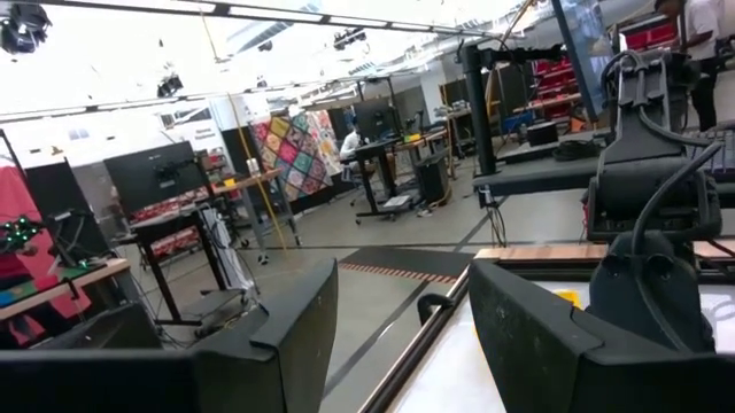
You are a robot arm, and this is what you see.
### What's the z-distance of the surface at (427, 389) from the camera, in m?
Roughly 0.55m.

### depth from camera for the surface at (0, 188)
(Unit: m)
Roughly 2.34m.

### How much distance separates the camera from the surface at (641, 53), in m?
Roughly 0.40m.

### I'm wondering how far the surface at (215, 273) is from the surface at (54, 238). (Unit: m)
Roughly 1.24m.

